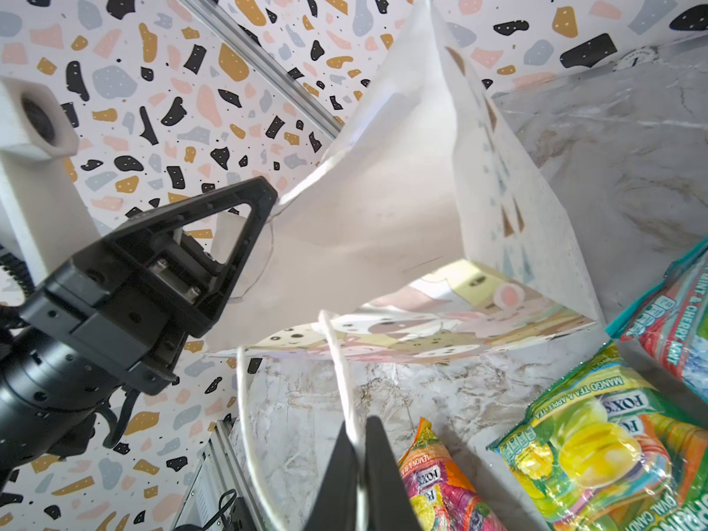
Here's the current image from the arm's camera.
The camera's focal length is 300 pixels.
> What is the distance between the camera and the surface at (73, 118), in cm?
51.7 cm
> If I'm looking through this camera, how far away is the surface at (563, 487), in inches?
8.5 in
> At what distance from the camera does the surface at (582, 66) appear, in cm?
38.8 cm
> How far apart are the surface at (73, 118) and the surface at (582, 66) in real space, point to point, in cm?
79.5 cm
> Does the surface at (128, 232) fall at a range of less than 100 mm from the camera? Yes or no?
no
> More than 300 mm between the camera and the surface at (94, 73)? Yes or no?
yes
